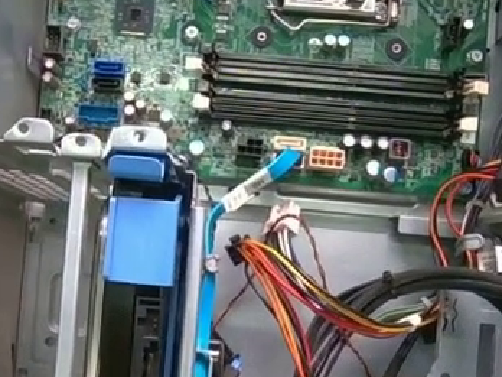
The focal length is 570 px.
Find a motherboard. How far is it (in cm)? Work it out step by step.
Pixel: (325, 36)
Endpoints: (46, 41), (485, 56)
Span in the image = sqrt((485 - 46)**2 + (56 - 41)**2) = 439 px
Physical span ~ 24.9 cm
Depth = focal length * physical span / span in the image = 570 * 24.9 / 439 = 32.3 cm
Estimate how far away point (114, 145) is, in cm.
17.8
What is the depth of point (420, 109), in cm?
31.6
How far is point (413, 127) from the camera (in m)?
0.317
